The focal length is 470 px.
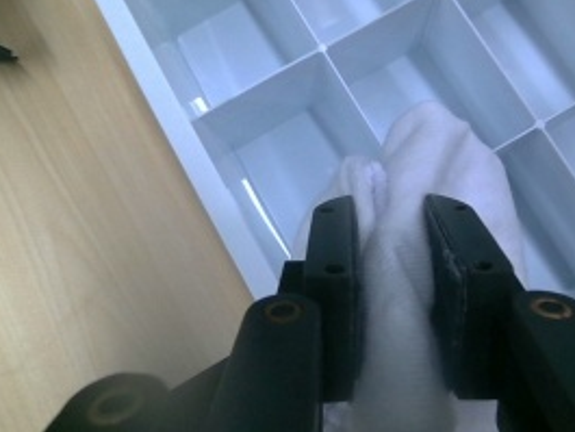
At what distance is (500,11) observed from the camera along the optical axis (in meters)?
0.23

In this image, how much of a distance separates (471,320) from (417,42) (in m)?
0.19

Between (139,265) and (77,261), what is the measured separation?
0.105ft

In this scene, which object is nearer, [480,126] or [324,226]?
[324,226]

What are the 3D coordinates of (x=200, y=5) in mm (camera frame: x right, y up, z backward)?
(-43, 107, -244)

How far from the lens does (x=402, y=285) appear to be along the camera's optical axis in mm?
88

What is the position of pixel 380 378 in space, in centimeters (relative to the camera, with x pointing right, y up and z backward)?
(1.7, -2.9, -8.4)

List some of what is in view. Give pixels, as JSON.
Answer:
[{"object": "white cloth", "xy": [432, 166]}]

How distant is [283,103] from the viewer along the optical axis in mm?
218

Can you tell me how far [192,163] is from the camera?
0.16 m

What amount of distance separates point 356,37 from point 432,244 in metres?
0.14

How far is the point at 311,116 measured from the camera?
238 mm

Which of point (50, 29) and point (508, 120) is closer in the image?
point (508, 120)

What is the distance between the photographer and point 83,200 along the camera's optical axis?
25.5 centimetres

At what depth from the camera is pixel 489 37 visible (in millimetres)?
234

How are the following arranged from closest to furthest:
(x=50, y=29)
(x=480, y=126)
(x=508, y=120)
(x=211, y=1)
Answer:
(x=508, y=120), (x=480, y=126), (x=211, y=1), (x=50, y=29)

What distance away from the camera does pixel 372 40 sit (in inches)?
8.08

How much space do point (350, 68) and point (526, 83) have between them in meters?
0.09
